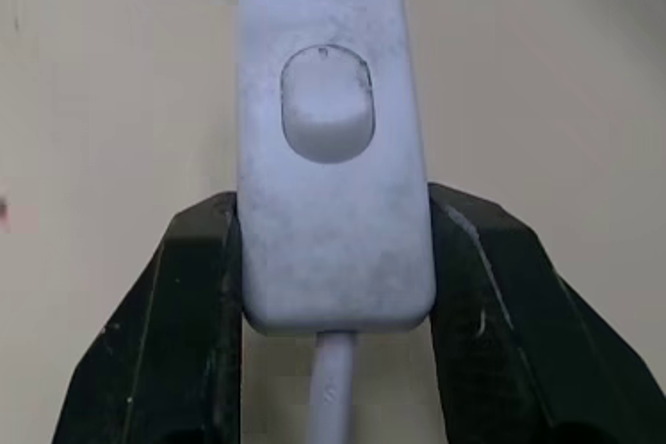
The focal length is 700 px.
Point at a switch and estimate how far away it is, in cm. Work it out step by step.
Position in the image: (332, 120)
Edge pixels: (282, 104), (373, 104)
Size in pixels = 373 - 282 = 91 px
Actual size ≈ 1.1 cm
Distance from the camera = focal length · actual size / size in pixels = 700 · 1.1 / 91 = 8.5 cm
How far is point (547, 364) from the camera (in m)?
0.063
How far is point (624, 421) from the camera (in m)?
0.060
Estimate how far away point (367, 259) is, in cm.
8.2
